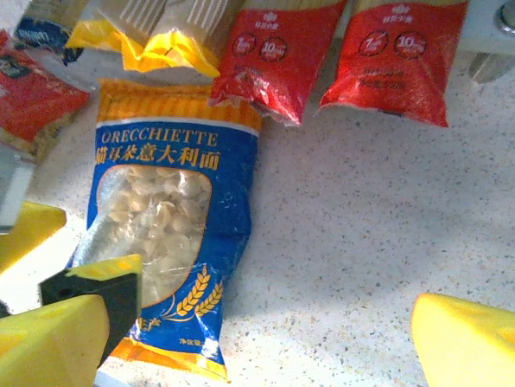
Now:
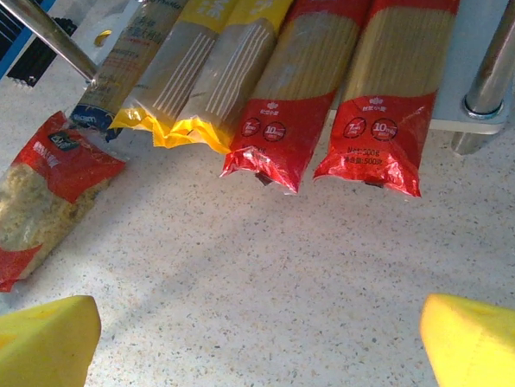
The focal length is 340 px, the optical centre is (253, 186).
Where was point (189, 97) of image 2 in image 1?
[166, 6]
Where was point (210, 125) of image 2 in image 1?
[193, 42]
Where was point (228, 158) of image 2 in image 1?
[216, 83]
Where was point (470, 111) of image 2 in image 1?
[506, 26]
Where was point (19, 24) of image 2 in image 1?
out of view
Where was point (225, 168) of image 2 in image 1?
[213, 96]
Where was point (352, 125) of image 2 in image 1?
[370, 41]
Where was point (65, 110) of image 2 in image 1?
[9, 28]
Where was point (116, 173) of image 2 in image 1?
[80, 106]
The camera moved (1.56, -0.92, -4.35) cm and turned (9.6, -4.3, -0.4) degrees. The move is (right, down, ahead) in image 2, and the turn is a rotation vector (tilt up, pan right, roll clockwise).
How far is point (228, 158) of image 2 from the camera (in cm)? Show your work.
Same point in image 1: (216, 83)
Lens distortion: small
Without the rotation = (216, 83) rotated by (-9.6, 4.3, 0.4) degrees = (243, 143)
Parallax in x = 243 - 228 = 15 px
Pixels from centre = 243 - 253 = -10 px
Depth = (focal length * move right - pixels from centre * move ahead) / parallax = (340 * 1.56 - (-10) * (-4.35)) / 15 = (530.4 - 43.5) / 15 = 486.9 / 15 = 32.5 cm
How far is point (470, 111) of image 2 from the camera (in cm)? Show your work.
Same point in image 1: (506, 26)
Lens distortion: small
Without the rotation = (506, 26) rotated by (-9.6, 4.3, 0.4) degrees = (531, 86)
Parallax in x = 531 - 470 = 61 px
Pixels from centre = 531 - 253 = 278 px
Depth = (focal length * move right - pixels from centre * move ahead) / parallax = (340 * 1.56 - 278 * (-4.35)) / 61 = (530.4 - (-1209.3)) / 61 = 1739.7 / 61 = 28.5 cm
